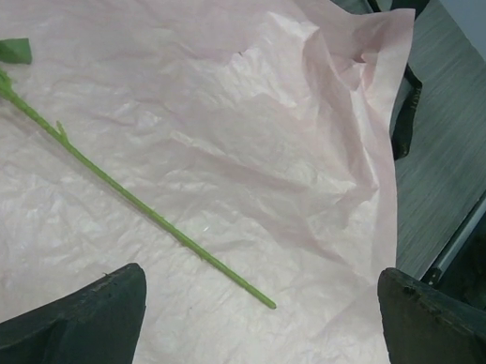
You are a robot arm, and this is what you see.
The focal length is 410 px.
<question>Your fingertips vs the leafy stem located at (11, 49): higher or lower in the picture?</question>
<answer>lower</answer>
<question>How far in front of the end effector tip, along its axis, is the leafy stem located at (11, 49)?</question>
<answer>7.9 in</answer>
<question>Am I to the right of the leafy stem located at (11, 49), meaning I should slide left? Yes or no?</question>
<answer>yes</answer>
